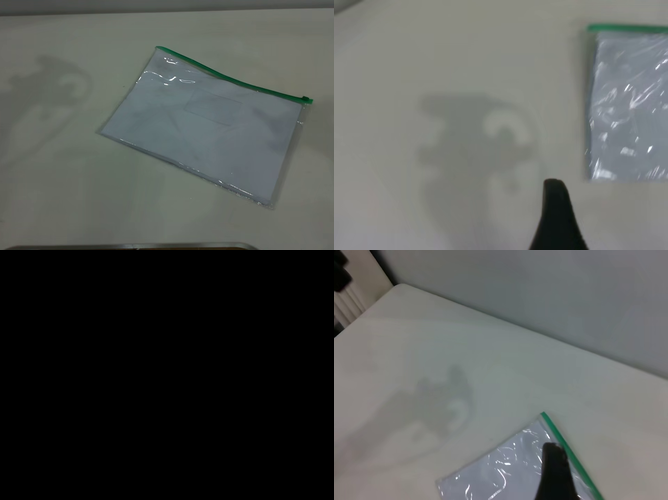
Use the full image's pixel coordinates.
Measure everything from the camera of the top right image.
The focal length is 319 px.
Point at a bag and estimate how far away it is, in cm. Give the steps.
Location: (631, 104)
Endpoints: (626, 24), (626, 181)
Size in the image = 181 - 24 = 157 px
Real size ~ 24.0 cm
Depth = focal length * real size / size in the image = 319 * 24.0 / 157 = 48.8 cm
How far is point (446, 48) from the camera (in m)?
0.464
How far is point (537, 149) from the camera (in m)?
0.481
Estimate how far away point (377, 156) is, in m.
0.458
